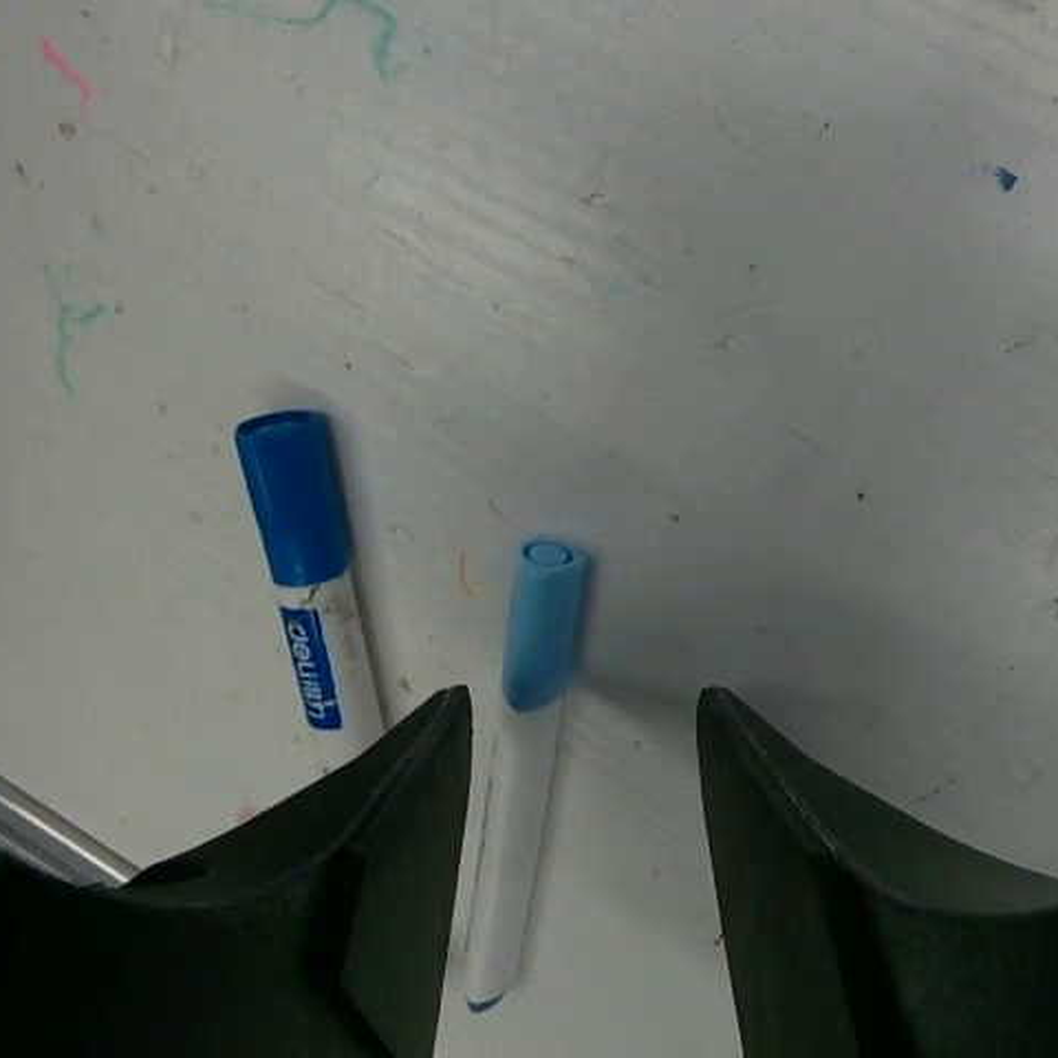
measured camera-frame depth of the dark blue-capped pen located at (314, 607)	165mm
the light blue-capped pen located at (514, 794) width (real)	12mm
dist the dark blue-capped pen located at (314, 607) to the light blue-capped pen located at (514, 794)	55mm
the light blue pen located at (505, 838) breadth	13mm
